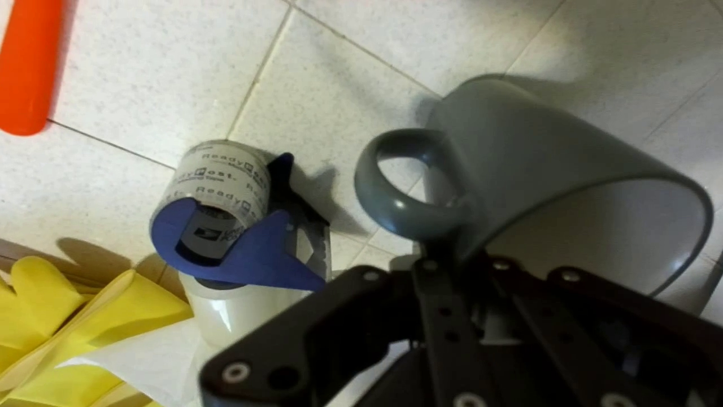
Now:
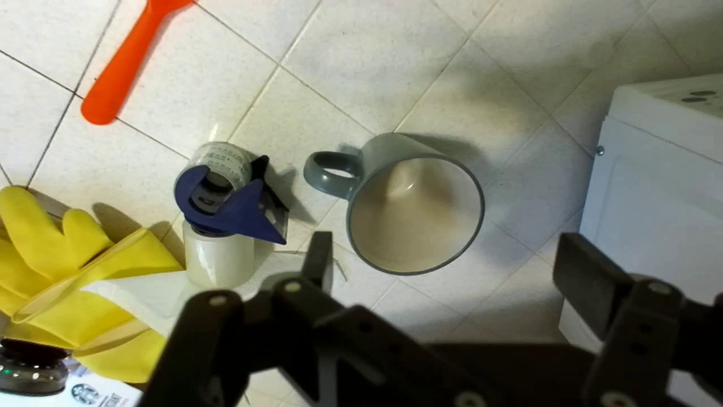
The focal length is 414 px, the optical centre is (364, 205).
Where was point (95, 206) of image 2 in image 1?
[59, 241]
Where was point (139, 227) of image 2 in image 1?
[127, 263]
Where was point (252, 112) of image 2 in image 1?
[258, 91]
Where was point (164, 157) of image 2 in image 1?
[138, 171]
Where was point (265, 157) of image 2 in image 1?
[288, 155]
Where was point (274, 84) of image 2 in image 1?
[288, 40]
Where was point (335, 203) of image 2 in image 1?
hidden
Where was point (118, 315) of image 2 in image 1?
hidden
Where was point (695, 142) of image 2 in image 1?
out of view
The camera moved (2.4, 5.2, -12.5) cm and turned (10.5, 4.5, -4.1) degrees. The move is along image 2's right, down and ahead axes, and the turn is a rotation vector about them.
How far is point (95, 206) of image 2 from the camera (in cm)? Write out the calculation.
Match in image 1: (59, 241)
Lens distortion: small
With the camera's turn undone = (59, 241) rotated by (-10.5, -4.5, 4.1) degrees = (-10, 299)
Disparity in x = -10 − 95 = -105 px
Pixels from centre = -10 − 364 = -374 px
Depth = (focal length × move right − pixels from centre × move ahead) ÷ disparity = (414 × 2.4 − (-374) × (-12.5)) ÷ (-105) = (993.6 − 4675) ÷ (-105) = -3681.4 ÷ (-105) = 35.1 cm
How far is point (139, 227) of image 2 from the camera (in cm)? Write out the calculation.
Match in image 1: (127, 263)
Lens distortion: small
With the camera's turn undone = (127, 263) rotated by (-10.5, -4.5, 4.1) degrees = (64, 328)
Disparity in y = 328 − 227 = 101 px
Pixels from centre = 328 − 205 = 123 px
Depth = (focal length × move down − pixels from centre × move ahead) ÷ disparity = (414 × 5.2 − 123 × (-12.5)) ÷ 101 = (2152.8 − (-1537.5)) ÷ 101 = 3690.3 ÷ 101 = 36.5 cm
